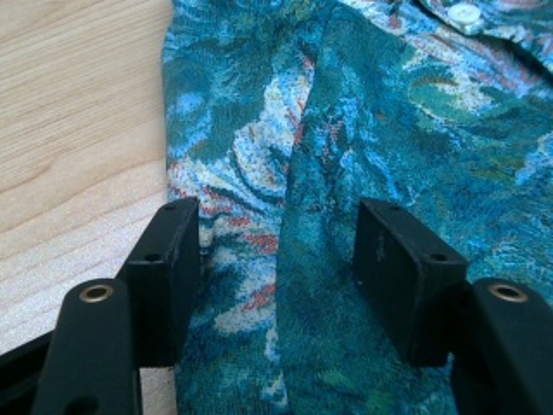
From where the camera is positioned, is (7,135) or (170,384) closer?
(170,384)

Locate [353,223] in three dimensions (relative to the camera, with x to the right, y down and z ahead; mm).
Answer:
(20, 4, 101)

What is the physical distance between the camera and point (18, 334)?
0.310 feet

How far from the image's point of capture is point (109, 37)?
0.519ft

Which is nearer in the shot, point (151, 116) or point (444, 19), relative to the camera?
point (151, 116)

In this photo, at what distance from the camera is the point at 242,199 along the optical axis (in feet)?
0.334

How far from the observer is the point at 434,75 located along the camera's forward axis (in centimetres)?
14.0

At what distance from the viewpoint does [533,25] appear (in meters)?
0.160

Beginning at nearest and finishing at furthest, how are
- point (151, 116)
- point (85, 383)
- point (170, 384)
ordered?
point (85, 383)
point (170, 384)
point (151, 116)

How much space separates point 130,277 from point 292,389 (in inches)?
2.03

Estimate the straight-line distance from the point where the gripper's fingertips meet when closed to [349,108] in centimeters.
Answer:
4.8

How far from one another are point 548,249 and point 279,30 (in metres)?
0.116

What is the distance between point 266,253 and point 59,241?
0.213 feet

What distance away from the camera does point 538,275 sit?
3.87 inches

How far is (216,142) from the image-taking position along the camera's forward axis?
0.113 metres

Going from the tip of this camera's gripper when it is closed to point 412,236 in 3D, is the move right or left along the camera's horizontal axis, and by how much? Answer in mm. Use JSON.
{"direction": "right", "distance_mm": 28}

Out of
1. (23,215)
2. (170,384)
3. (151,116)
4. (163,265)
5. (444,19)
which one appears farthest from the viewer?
(444,19)

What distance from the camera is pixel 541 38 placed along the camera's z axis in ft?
0.504

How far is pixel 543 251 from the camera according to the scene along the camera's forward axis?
0.103 m

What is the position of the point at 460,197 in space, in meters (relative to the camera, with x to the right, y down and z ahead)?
(0.050, -0.003, 0.107)

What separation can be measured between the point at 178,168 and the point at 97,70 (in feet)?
0.223

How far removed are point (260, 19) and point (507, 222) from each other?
0.116m

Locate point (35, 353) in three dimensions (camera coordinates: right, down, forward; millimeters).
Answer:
(-41, 25, 60)

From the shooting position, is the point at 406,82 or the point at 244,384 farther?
the point at 406,82

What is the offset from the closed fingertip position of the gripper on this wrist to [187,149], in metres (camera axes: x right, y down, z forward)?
(-0.028, -0.026, 0.004)

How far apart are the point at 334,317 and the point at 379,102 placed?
0.076 metres

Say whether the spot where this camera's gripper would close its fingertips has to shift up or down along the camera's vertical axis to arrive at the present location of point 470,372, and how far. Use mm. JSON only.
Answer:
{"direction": "down", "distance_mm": 21}
